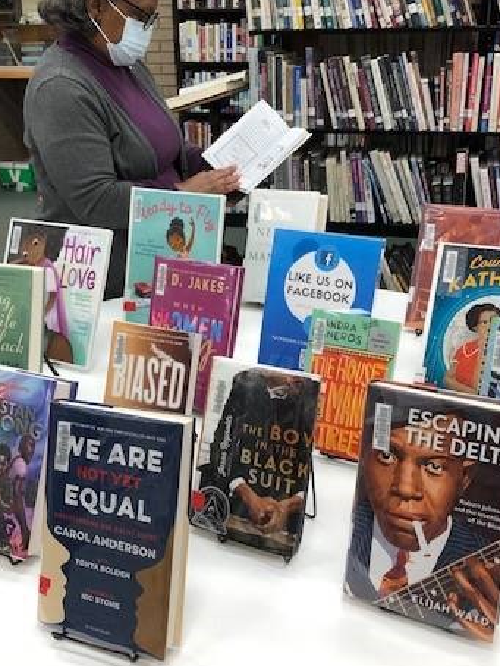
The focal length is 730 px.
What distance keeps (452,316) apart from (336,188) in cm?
241

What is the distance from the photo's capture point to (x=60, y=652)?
31.5 inches

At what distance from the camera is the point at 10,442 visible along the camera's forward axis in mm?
931

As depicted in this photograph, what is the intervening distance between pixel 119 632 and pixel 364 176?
293cm

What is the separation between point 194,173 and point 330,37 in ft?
6.12

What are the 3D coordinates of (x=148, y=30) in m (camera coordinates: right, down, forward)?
(-0.26, -0.77, 1.84)

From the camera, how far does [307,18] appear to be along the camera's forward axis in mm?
3158

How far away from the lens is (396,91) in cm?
322

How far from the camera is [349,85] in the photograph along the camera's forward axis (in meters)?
3.27

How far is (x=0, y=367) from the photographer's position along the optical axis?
3.13 ft

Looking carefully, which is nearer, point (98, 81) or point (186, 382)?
point (186, 382)

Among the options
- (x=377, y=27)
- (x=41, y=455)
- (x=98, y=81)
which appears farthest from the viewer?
(x=377, y=27)

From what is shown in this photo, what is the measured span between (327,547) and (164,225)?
74cm

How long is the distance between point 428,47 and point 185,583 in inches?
129

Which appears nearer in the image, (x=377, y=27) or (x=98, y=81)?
(x=98, y=81)

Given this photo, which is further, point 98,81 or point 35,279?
point 98,81

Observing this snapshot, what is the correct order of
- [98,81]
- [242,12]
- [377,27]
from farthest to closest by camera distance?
[242,12] → [377,27] → [98,81]

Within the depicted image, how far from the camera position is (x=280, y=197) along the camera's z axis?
4.93 ft

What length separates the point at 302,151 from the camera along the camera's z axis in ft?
11.9

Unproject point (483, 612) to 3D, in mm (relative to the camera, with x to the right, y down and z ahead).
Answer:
(251, 300, 793)

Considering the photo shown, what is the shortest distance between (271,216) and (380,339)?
0.51 metres

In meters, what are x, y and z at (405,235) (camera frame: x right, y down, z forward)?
(0.78, -0.49, 3.67)

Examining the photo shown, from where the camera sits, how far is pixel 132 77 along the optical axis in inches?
74.0
